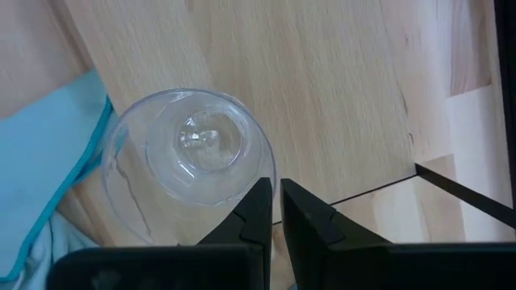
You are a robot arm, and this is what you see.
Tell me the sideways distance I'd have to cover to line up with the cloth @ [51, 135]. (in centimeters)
17.9 centimeters left

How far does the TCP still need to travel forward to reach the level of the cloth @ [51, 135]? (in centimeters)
10.5 centimeters

